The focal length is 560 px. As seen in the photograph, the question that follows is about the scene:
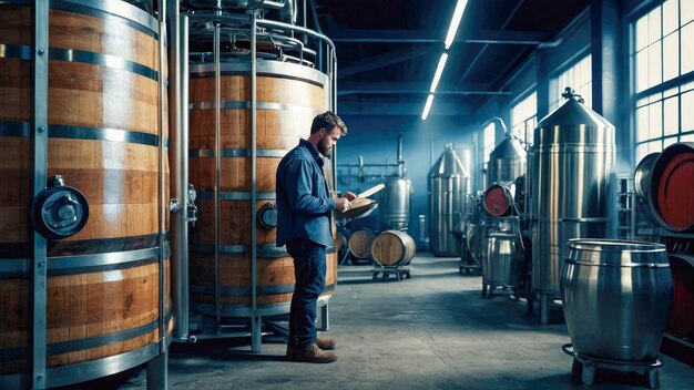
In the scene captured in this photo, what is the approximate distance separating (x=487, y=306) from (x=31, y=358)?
6.09 m

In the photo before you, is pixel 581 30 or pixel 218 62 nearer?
pixel 218 62

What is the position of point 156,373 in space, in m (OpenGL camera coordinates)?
(-1.11, -1.05, -3.29)

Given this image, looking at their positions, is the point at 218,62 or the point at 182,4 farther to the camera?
the point at 182,4

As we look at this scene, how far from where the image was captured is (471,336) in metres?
5.73

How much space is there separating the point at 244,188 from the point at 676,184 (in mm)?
3766

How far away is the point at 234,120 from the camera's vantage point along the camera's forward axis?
4.71 meters

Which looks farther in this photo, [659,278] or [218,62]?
[218,62]

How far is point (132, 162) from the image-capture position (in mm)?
2922

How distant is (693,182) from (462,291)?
15.2ft

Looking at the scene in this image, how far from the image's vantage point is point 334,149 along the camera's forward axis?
5602 millimetres

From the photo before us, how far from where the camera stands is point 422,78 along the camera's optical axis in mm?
16875

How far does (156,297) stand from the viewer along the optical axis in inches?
123

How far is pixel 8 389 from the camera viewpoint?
251 cm

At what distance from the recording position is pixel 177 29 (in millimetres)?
3369

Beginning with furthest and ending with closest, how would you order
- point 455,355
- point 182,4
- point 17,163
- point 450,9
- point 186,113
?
point 450,9 → point 182,4 → point 455,355 → point 186,113 → point 17,163

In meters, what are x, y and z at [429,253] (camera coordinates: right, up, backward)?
(2.56, -1.80, -17.41)

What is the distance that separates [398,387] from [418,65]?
12.9m

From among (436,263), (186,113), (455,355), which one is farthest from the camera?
(436,263)

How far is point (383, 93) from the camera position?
57.0 feet

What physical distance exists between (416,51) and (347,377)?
10.1m

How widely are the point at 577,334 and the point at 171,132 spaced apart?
3.16 meters

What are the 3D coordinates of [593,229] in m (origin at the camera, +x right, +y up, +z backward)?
(2.68, -0.38, -6.10)
